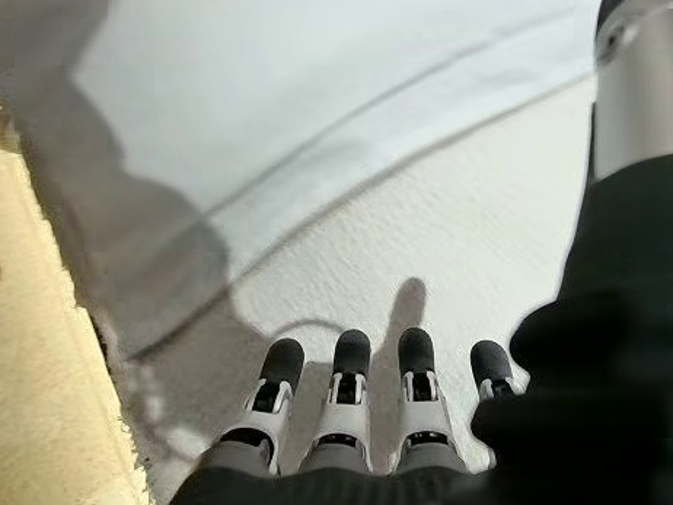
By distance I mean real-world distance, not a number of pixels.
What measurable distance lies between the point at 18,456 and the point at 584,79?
71.1 cm

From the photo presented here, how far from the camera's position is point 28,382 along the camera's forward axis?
0.604 metres

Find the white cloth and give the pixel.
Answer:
(357,56)

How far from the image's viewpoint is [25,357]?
615 mm

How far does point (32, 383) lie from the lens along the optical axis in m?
0.604

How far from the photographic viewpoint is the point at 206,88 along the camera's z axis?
31.7cm

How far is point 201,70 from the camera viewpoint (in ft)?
1.051

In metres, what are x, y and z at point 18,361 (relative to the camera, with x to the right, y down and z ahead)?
(-0.391, 0.134, 0.613)

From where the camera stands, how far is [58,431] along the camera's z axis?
1.920 ft

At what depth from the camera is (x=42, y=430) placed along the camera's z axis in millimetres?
585

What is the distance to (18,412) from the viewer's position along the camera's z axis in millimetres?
589

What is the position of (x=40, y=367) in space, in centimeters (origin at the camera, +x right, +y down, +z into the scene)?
(-36.4, 14.1, 61.2)
